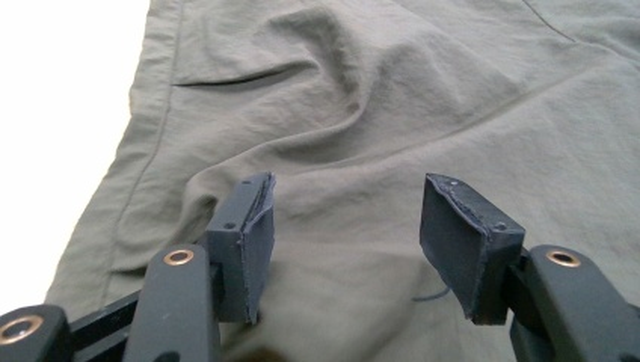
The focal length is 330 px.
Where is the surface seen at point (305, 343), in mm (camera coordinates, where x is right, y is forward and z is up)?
(-4, 90, -45)

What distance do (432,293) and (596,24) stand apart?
27.7cm

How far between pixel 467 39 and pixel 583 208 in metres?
0.126

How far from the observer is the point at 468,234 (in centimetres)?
7.4

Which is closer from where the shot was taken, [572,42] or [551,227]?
[551,227]

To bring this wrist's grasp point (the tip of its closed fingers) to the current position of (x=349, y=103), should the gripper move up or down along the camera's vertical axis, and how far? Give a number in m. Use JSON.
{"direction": "up", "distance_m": 0.045}

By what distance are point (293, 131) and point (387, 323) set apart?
9.2cm

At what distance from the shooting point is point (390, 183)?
0.506ft

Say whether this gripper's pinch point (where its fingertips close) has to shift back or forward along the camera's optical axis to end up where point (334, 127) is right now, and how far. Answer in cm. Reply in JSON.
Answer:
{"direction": "forward", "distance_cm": 3.8}

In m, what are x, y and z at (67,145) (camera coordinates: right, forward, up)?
(-0.110, 0.142, 0.016)

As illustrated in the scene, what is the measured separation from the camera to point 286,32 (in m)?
0.168

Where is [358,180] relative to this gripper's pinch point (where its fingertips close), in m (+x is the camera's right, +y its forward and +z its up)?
(0.008, 0.038, 0.008)

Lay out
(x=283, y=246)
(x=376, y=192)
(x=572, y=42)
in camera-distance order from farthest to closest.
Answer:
(x=572, y=42), (x=376, y=192), (x=283, y=246)

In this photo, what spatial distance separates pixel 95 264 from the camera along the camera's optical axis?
12.1 cm

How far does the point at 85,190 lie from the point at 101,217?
0.015 meters

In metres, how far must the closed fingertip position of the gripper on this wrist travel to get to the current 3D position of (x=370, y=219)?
0.036

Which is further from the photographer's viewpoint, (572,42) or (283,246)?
(572,42)

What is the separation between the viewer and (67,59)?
0.537 feet

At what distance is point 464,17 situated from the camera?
23.3 centimetres

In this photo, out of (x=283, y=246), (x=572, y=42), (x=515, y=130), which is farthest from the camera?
(x=572, y=42)

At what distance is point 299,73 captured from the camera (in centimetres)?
16.2

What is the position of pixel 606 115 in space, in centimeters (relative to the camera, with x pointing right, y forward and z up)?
(16.9, 19.2, 3.9)

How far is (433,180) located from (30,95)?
181 mm

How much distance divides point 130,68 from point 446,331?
18.3cm

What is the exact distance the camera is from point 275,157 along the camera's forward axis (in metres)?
0.146

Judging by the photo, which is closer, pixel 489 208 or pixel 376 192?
pixel 489 208

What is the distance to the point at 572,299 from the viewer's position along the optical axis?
5.4 centimetres
